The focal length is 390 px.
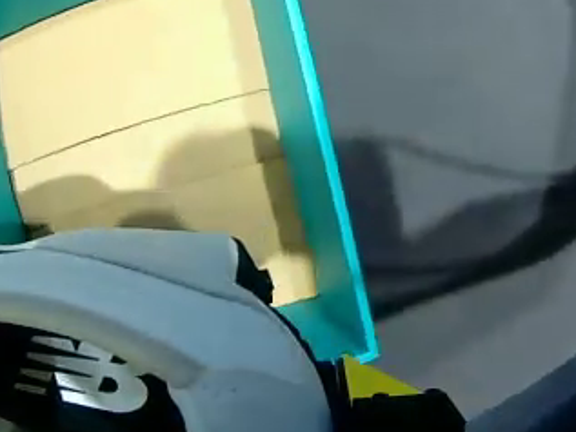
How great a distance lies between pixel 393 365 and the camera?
16.51 inches

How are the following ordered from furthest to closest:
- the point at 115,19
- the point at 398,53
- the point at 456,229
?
the point at 456,229
the point at 398,53
the point at 115,19

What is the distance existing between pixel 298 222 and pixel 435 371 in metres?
0.26

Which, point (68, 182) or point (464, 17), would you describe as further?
point (464, 17)

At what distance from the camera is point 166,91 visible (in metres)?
0.34

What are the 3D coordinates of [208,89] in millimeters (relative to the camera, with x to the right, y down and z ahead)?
(-77, -118, 343)

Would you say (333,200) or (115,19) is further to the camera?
(115,19)

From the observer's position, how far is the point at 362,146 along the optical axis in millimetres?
378

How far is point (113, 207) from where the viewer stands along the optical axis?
0.34 m

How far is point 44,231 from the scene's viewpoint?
0.33 m

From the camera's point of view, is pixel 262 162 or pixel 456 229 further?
pixel 456 229

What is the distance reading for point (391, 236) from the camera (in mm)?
396

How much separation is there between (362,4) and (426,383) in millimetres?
454

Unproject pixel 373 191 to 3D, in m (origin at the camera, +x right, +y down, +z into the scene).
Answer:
(0.087, -0.025, 0.386)

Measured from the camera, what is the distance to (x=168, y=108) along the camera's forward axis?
0.34 m

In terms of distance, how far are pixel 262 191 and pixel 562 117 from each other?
1.350 ft

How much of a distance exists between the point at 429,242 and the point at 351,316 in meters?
0.18

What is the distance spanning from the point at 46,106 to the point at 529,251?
1.932 feet

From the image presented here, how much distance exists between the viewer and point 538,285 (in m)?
0.44

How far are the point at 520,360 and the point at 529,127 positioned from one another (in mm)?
331

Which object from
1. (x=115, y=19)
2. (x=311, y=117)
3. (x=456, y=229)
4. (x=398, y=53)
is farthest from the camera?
(x=456, y=229)

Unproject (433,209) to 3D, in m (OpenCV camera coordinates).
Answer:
(0.158, -0.007, 0.399)

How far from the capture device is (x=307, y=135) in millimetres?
254
